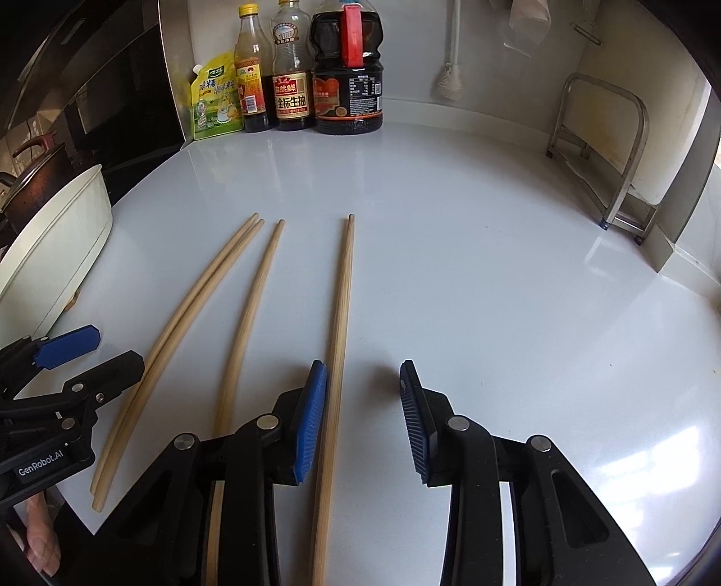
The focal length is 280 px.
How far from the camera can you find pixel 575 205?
0.24 m

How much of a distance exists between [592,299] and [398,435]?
6.96 inches

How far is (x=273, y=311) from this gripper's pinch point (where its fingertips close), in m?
0.07

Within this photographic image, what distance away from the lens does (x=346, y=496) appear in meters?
0.10

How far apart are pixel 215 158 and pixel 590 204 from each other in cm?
51.6

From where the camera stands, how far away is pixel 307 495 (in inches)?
3.82

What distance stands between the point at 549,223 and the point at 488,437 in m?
0.23

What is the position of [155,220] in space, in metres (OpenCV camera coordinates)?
(-0.223, -0.095, 0.228)

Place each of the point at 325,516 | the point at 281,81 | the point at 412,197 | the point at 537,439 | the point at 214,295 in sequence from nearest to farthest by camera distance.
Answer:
the point at 537,439
the point at 325,516
the point at 214,295
the point at 412,197
the point at 281,81

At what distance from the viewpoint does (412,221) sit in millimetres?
204

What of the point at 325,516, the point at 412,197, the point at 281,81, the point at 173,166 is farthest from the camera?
the point at 173,166

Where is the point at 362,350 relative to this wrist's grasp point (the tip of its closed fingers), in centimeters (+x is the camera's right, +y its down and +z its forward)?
(-0.1, -1.5, 1.1)

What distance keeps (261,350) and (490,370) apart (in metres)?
0.12

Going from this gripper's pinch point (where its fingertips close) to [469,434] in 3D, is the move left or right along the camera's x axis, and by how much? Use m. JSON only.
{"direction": "right", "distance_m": 0.030}

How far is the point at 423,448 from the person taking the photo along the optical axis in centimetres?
7.2

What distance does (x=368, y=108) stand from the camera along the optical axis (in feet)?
1.01

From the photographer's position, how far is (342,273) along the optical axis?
16.9 cm

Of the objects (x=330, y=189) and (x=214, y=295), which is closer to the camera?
(x=214, y=295)

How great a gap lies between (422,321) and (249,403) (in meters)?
0.10

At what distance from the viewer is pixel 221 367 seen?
0.13 meters

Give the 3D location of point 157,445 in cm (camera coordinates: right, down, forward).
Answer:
(-10.8, 7.2, 10.3)

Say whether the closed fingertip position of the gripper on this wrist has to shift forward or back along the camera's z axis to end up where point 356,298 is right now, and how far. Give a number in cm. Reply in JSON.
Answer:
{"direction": "forward", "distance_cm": 3.0}

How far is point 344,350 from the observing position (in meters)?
0.14

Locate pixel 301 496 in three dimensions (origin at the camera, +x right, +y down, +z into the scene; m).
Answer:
(-0.026, 0.081, 0.097)

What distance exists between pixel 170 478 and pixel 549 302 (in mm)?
213

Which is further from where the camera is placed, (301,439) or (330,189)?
(330,189)

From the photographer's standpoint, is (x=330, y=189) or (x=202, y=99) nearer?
(x=330, y=189)
